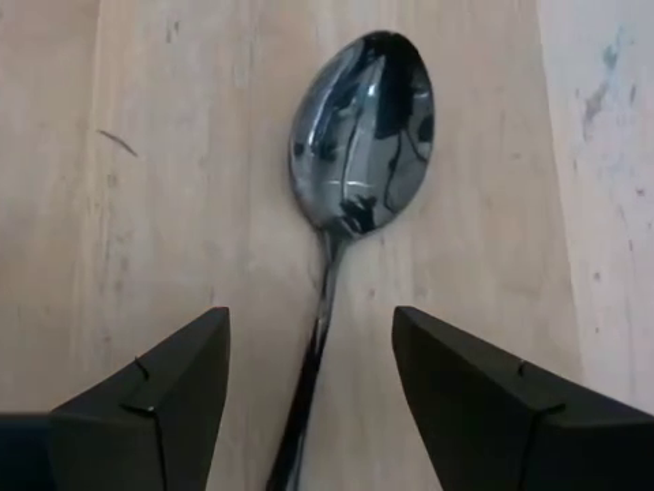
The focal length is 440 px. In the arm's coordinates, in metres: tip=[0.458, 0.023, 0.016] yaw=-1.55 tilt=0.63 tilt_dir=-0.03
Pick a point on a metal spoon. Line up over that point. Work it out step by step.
Metal spoon: pixel (364, 124)
Going straight down, the gripper lands at: (304, 328)
Offset right in the image ≈ 0.014 m
Offset up in the image ≈ 0.050 m
Image right, in the arm's axes = (cos(yaw), sin(yaw)) = (cos(-1.55), sin(-1.55)) = (0.021, -1.000)
Image up, in the arm's axes = (-sin(yaw), cos(yaw)) = (1.000, 0.021)
Move = offset right * image right + offset up * image up = 0.014 * (0.021, -1.000) + 0.050 * (1.000, 0.021) = (0.050, -0.013) m
Target = tip + move = (0.458, 0.023) + (0.050, -0.013) = (0.508, 0.010) m
Length of the move = sqrt(0.050^2 + (-0.013)^2) = 0.052 m
Lined up before moving (within 0.02 m)? 0.052 >= 0.02, so no
